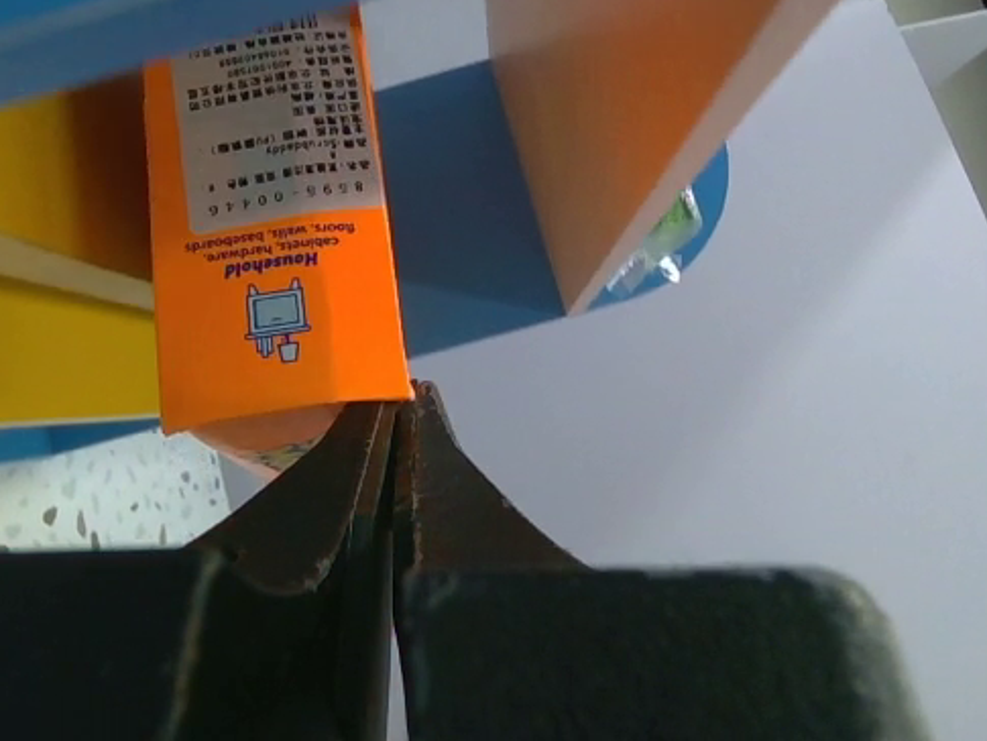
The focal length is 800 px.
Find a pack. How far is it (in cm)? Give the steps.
Position in the image: (271, 235)
Edge pixels: (152, 247), (386, 220)
Size in pixels = √((386 − 152)² + (247 − 220)²) = 236 px
Actual size ≈ 3.9 cm
Distance from the camera = focal length × actual size ÷ size in pixels = 800 × 3.9 ÷ 236 = 13.2 cm
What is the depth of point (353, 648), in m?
0.061
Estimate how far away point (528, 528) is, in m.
0.080
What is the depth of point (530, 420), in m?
0.922
